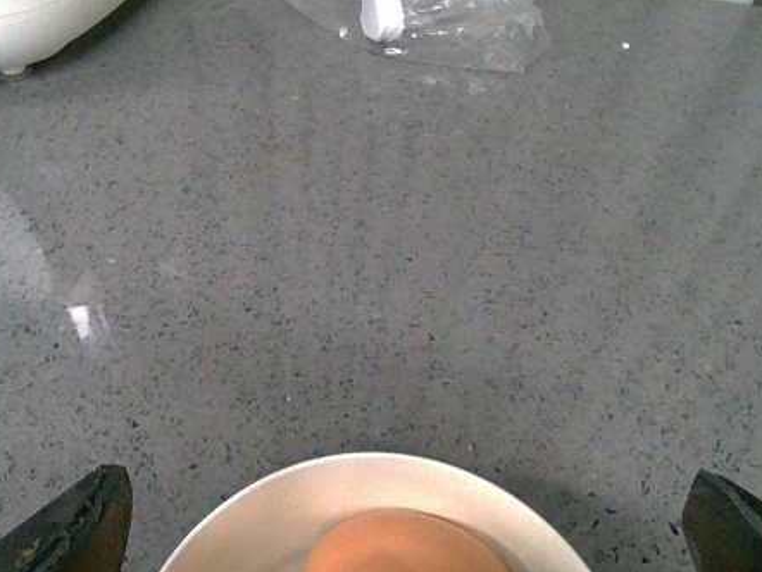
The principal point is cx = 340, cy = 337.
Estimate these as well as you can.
<question>Where would the topmost egg be in the camera's coordinate system (x right, y up, z backward)? Give x, y, z in meters.</question>
<answer>0.016, -0.052, -0.171</answer>
